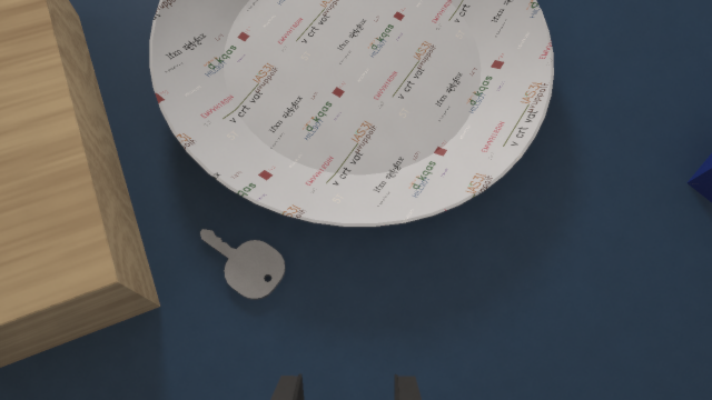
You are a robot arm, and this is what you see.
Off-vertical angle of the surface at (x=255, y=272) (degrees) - 90°
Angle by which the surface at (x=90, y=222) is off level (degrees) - 0°
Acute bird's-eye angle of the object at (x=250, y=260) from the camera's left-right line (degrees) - 35°
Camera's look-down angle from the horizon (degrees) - 68°
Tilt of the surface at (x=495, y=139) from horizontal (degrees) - 28°
